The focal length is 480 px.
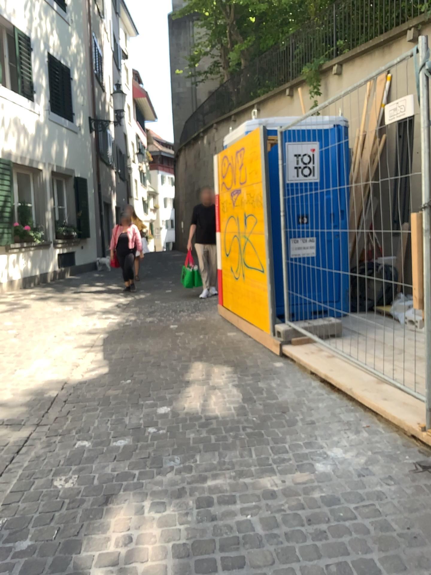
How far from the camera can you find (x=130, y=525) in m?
2.12

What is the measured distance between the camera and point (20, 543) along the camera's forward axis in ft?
6.76

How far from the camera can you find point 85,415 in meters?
3.38

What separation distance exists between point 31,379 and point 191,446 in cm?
201

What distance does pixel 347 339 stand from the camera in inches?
171

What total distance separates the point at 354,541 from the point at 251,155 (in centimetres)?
364

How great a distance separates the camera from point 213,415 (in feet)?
10.7

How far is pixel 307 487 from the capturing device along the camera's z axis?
2.34 m

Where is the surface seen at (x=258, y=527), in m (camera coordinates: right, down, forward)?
(0.18, 1.02, 2.05)

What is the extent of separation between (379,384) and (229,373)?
135cm

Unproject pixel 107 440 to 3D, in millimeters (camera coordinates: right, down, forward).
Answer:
(-668, 949, 2979)

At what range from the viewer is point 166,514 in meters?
2.19

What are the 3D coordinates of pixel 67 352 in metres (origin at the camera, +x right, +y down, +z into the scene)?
(-1.54, 0.69, 4.99)

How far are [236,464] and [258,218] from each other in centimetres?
283

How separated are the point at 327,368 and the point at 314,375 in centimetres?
20

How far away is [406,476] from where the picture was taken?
240 centimetres

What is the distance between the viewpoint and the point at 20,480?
101 inches
